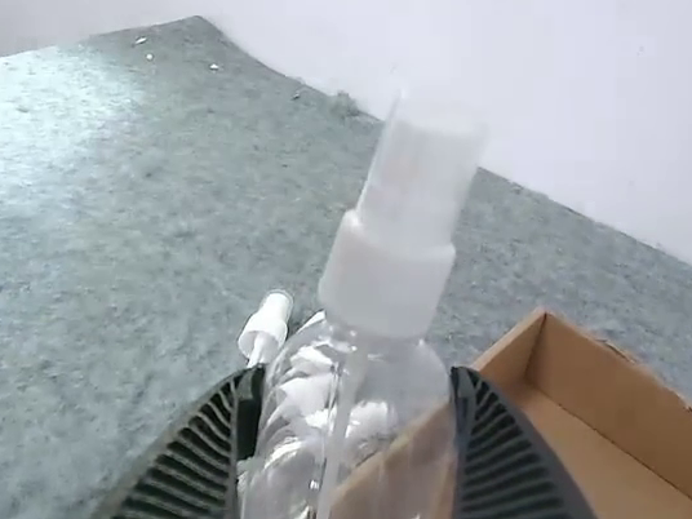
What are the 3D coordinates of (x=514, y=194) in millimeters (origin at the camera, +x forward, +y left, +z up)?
(503, -147, 57)

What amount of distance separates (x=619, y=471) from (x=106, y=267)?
12.67 inches

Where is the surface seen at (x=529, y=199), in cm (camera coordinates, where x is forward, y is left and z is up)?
(49.9, -16.0, 5.2)

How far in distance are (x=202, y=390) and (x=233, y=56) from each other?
1.573 ft

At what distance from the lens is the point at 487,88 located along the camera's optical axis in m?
0.51

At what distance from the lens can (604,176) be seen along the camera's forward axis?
0.47 meters

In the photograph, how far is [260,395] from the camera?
4.54 inches

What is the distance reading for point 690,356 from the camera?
1.211ft

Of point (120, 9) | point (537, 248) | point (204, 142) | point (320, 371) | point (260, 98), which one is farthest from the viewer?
point (120, 9)

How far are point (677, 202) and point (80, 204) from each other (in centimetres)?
44.6

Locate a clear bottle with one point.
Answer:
[323, 394]

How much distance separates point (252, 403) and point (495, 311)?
294 millimetres

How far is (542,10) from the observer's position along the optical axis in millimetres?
447

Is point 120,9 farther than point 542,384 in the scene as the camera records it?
Yes

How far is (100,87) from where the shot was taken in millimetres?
588

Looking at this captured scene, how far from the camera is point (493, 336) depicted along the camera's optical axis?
36.4 centimetres

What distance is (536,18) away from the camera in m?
0.45

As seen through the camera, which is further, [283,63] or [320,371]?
[283,63]
